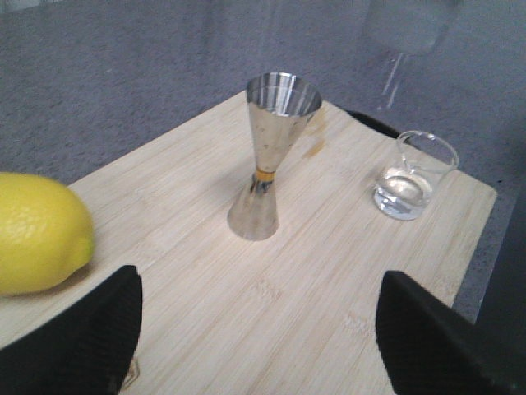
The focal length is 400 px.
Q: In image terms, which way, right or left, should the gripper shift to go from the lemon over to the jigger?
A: right
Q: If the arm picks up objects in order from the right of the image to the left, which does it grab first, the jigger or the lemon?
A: the jigger
